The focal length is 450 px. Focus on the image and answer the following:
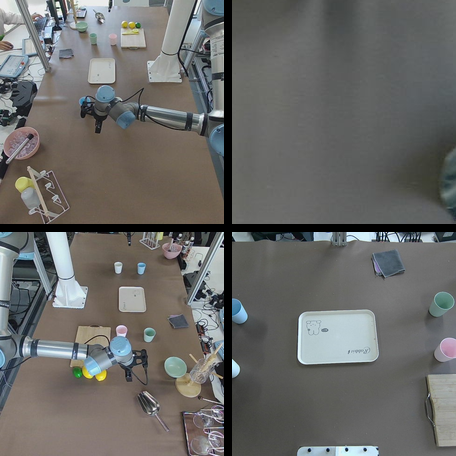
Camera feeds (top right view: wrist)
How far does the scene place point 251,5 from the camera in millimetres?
345

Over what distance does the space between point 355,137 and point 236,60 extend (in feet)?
0.348

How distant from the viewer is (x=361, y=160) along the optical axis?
0.315m

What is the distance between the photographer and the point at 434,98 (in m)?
0.328

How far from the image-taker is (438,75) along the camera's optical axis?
13.10 inches

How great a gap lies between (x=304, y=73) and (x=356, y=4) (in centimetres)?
6.6

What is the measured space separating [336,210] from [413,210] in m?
0.051

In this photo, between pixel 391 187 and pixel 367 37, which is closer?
pixel 391 187

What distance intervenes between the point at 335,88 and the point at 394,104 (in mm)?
43

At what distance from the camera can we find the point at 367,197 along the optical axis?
1.011ft

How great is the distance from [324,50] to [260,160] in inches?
3.68

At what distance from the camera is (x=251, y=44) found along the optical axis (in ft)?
1.105

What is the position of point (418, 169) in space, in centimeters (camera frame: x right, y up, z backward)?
(5.0, -3.9, -31.4)

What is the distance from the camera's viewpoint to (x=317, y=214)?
0.997 feet

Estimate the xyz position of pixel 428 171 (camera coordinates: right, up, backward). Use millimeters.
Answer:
(56, -40, -314)

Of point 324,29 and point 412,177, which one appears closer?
point 412,177

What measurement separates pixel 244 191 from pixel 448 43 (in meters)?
0.179

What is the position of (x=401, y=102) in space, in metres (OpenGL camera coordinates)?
(0.039, 0.006, -0.327)

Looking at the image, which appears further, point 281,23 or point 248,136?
point 281,23

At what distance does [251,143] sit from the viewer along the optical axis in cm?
31.6

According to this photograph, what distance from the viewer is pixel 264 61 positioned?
0.333 metres
